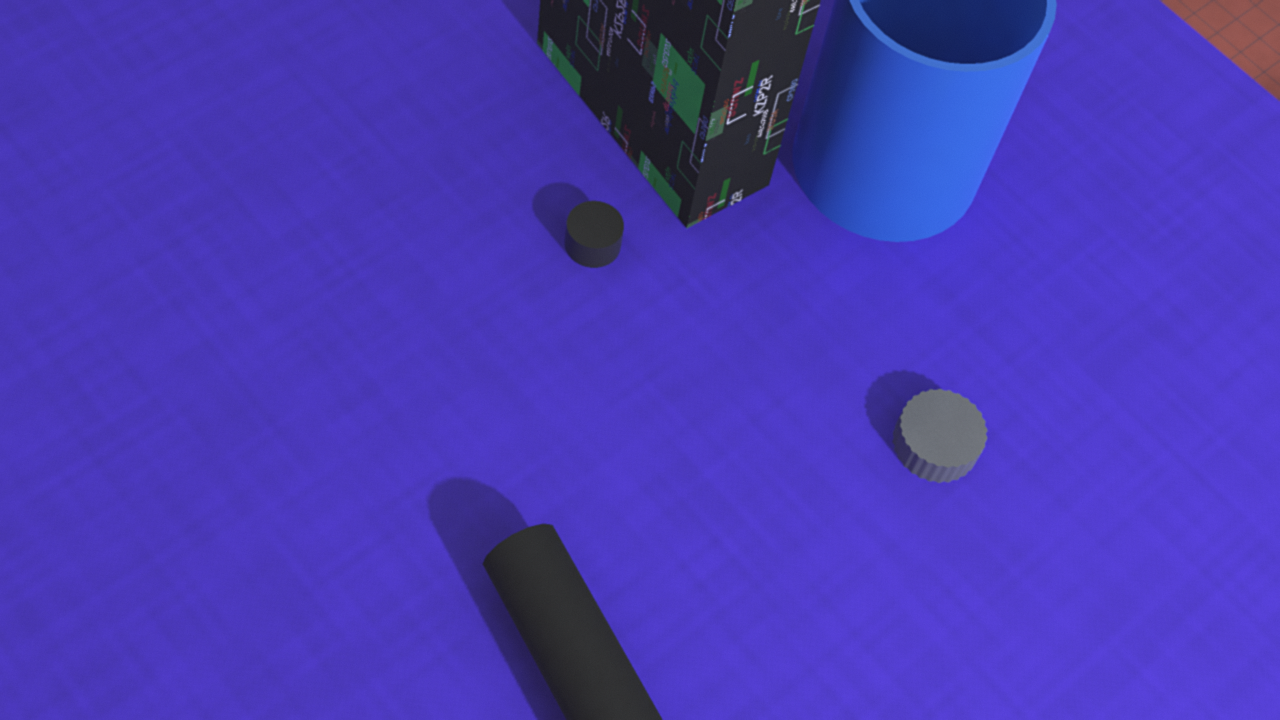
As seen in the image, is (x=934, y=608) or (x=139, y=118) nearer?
(x=934, y=608)

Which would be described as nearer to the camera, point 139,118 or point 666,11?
point 666,11

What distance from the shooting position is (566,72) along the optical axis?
2.082 feet

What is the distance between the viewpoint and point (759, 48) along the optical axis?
0.539m

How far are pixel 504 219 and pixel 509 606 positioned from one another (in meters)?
0.152

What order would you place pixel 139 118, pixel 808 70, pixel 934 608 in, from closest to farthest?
pixel 934 608
pixel 139 118
pixel 808 70

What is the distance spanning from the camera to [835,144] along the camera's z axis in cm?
59.0

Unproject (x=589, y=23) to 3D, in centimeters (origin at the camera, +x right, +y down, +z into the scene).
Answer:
(-1.7, -11.6, 59.9)

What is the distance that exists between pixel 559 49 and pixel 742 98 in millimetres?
99

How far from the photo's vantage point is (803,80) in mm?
650

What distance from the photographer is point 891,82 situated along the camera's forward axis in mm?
549

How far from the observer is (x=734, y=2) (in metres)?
0.509

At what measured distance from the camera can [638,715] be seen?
1.621 ft

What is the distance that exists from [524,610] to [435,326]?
115 mm

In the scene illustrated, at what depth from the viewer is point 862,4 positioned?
23.50 inches

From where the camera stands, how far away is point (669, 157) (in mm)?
595

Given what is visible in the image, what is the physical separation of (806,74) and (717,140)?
9.6 centimetres

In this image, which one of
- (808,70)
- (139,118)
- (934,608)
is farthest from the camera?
(808,70)

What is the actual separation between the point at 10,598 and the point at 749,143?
27.7 centimetres

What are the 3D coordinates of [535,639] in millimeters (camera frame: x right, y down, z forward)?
(-31, 82, 508)

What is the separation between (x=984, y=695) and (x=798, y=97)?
9.25 inches

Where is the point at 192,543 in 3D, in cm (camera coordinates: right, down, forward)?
(-13.8, 5.6, 53.3)

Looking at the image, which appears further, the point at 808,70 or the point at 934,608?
the point at 808,70
